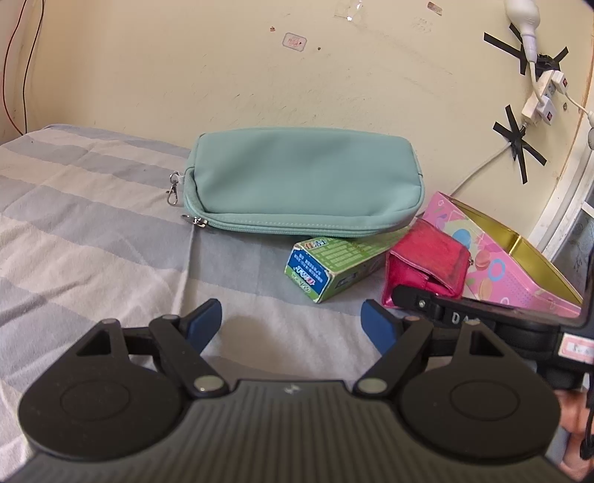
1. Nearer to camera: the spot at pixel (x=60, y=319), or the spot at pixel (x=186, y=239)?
The spot at pixel (x=60, y=319)
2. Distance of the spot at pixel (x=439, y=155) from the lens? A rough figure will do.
17 inches
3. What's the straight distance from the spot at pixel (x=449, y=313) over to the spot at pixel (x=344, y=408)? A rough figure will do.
5 inches
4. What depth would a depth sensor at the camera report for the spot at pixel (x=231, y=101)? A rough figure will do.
15 inches
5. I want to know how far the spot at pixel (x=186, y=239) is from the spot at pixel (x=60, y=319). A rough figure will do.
5 inches
